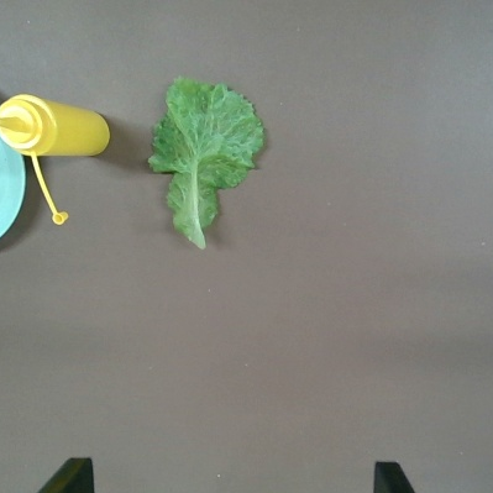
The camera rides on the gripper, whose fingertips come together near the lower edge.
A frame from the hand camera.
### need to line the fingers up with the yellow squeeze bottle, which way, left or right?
To line up with the yellow squeeze bottle, the gripper must shift left.

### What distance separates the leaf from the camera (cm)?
The camera is separated from the leaf by 50.4 cm.

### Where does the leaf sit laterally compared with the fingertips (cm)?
The sideways correction needed to align the end effector with the leaf is 5.1 cm to the left.

